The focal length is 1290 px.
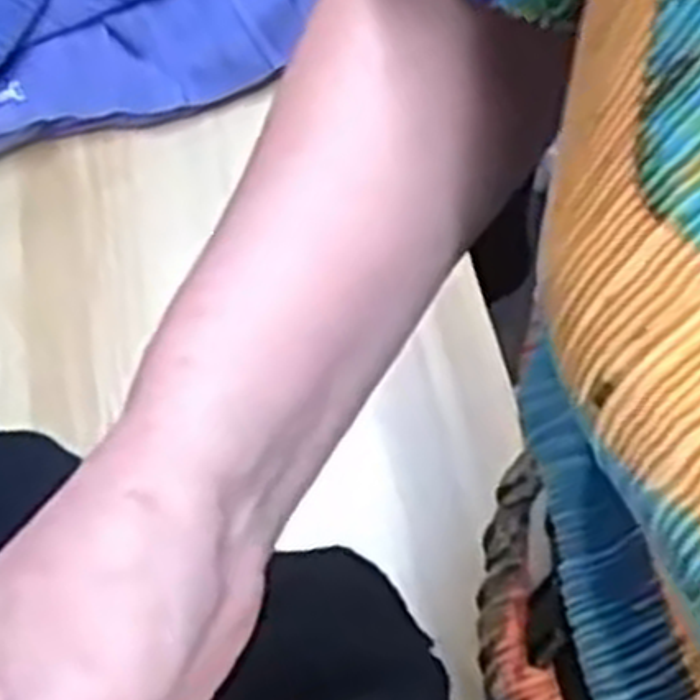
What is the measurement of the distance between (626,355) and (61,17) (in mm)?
533

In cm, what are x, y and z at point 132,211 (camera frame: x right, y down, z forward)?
(-11.9, -7.5, 69.6)

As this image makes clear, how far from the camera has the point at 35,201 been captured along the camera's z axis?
69.5cm

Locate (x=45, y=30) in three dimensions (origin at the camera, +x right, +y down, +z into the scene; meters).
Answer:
(-0.168, -0.175, 0.688)

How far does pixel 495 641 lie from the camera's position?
424 millimetres

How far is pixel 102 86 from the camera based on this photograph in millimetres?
698

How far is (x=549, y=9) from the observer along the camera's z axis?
0.982 ft

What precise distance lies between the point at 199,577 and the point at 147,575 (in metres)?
0.012

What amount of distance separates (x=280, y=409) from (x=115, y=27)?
1.530 ft

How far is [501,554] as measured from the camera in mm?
438

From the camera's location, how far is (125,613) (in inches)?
10.00

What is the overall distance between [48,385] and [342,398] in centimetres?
35.5

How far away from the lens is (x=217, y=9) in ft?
2.326

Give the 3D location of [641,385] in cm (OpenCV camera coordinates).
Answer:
(5.0, 0.6, 23.1)

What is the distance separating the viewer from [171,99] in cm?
70.8

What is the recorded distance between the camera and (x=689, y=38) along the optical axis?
0.703 ft
